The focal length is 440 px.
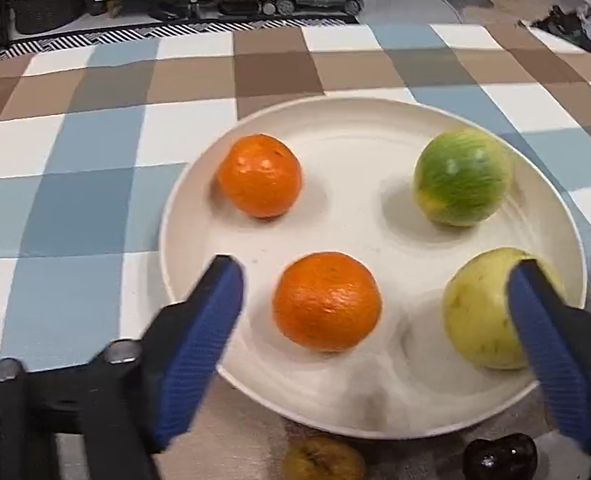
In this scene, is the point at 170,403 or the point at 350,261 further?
the point at 350,261

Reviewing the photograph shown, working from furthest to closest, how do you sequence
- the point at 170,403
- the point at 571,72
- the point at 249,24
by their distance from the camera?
the point at 249,24 > the point at 571,72 > the point at 170,403

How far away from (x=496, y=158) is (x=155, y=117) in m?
0.256

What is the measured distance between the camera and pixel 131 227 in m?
0.266

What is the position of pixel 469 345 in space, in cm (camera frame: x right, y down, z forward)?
(7.4, 4.9, 18.1)

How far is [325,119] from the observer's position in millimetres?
299

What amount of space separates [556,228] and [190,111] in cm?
28.0

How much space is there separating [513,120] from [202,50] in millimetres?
302

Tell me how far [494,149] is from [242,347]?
169mm

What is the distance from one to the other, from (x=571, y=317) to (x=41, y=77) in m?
0.463

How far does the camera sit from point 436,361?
207 millimetres

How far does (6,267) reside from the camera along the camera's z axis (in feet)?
0.785

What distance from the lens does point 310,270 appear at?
0.636ft

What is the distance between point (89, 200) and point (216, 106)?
0.131m

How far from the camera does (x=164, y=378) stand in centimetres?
7.7

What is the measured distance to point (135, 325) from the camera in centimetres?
22.5

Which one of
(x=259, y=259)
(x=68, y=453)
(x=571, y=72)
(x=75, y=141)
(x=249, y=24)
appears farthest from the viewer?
(x=249, y=24)

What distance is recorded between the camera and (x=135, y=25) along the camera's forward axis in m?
1.585

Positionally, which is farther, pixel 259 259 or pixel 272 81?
pixel 272 81

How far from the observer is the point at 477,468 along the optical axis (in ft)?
0.521

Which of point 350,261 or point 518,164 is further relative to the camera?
point 518,164

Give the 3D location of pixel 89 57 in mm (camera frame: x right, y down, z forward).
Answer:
(-220, -172, 394)

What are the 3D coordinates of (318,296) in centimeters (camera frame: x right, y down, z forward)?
(0.9, 2.4, 18.8)
